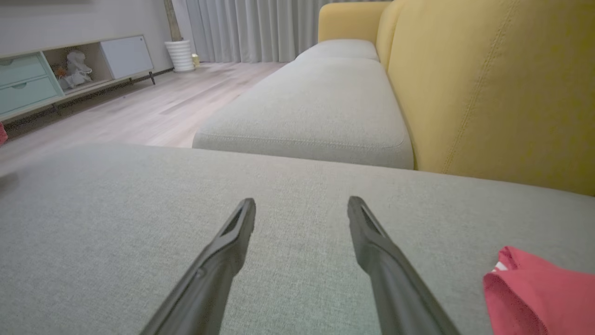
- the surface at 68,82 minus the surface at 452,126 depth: 1480 mm
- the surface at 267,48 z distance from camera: 3451 mm
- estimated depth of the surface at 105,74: 2085 mm
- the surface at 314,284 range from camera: 189 mm
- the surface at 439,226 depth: 241 mm
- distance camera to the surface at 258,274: 198 mm
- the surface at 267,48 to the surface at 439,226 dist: 3903 mm
